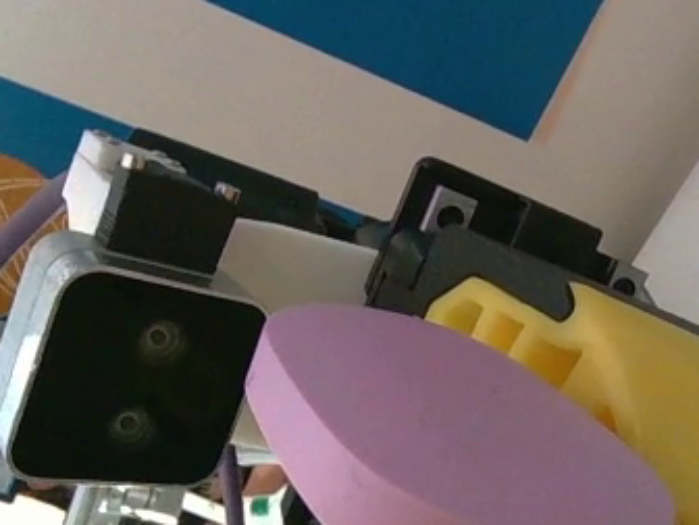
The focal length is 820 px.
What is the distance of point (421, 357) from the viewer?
97 mm

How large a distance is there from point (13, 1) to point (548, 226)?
618 mm

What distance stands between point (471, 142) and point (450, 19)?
108 mm

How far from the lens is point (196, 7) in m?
0.68

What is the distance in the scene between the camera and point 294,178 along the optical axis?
74.7 cm

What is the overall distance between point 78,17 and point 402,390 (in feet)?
2.20

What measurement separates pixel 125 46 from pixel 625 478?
67.7cm

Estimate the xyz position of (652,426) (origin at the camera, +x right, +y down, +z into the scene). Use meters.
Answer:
(0.041, 0.022, 0.105)

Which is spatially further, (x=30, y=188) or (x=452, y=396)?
(x=30, y=188)

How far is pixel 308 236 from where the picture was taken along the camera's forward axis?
7.24 inches

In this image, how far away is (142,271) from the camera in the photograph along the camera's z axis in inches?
5.88

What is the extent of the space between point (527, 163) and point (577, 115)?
0.06 m

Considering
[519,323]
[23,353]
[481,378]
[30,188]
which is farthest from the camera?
[30,188]

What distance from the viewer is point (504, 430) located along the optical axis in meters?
0.08

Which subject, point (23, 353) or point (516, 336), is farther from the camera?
point (23, 353)

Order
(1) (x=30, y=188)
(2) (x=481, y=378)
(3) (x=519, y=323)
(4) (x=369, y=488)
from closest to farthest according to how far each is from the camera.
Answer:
(4) (x=369, y=488), (2) (x=481, y=378), (3) (x=519, y=323), (1) (x=30, y=188)

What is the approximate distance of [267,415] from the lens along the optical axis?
0.09 meters

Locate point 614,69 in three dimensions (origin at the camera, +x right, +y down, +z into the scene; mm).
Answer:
(233, -169, 703)

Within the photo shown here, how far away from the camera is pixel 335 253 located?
0.18 metres

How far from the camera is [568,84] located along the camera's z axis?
2.326 ft

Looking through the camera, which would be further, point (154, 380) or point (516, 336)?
point (154, 380)

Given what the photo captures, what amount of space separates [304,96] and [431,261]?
580 millimetres

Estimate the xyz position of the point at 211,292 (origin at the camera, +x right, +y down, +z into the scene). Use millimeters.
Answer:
(-25, 6, 156)
